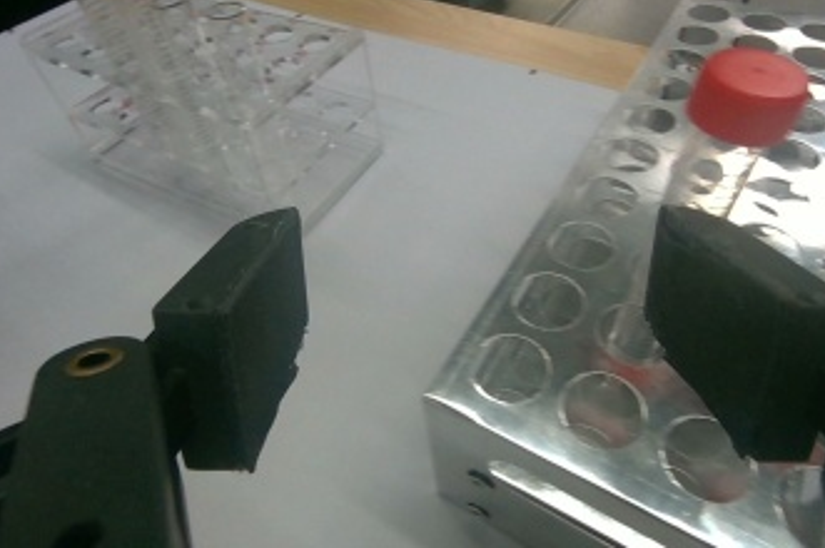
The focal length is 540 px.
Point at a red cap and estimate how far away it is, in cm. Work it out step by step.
Position in the image: (748, 98)
Opposite edges: (698, 75), (797, 117)
Size in pixels = √((797 - 698)² + (117 - 75)²) = 108 px
Actual size ≈ 2.0 cm
Depth = focal length · actual size / size in pixels = 540 · 2.0 / 108 = 10.0 cm
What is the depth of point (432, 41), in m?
0.435
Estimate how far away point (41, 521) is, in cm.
4.5
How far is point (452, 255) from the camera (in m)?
0.258
